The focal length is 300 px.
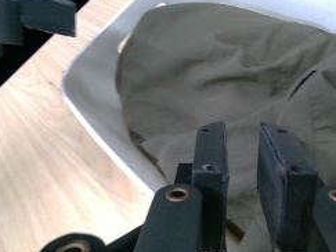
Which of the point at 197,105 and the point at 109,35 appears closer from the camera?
the point at 197,105

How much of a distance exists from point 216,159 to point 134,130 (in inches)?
7.88

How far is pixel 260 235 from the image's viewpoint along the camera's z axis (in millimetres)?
123

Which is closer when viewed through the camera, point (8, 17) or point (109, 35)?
point (8, 17)

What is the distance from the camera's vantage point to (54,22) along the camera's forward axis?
22.2 centimetres

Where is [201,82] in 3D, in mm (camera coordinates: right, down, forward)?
(27, -35, 240)

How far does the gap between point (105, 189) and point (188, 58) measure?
16.2 cm

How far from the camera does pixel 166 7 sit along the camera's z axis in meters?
0.282

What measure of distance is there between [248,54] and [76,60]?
155 millimetres

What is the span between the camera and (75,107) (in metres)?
0.247

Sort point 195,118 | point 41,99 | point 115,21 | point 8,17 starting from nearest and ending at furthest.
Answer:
point 8,17
point 195,118
point 115,21
point 41,99

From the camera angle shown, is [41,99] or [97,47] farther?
[41,99]

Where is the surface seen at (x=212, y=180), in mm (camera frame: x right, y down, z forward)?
(11, 13, 72)

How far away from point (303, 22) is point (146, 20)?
143mm

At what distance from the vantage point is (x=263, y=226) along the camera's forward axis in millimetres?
124

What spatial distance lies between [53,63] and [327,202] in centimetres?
51.5

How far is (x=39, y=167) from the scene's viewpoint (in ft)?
1.279

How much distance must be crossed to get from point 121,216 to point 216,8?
0.692ft

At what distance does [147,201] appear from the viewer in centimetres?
28.3

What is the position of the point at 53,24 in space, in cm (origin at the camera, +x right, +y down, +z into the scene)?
(-7.9, -7.1, 22.2)

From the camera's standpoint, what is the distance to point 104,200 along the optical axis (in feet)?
1.018

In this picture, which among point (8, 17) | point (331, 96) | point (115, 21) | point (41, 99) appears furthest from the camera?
point (41, 99)

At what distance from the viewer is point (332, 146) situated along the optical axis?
0.435 feet
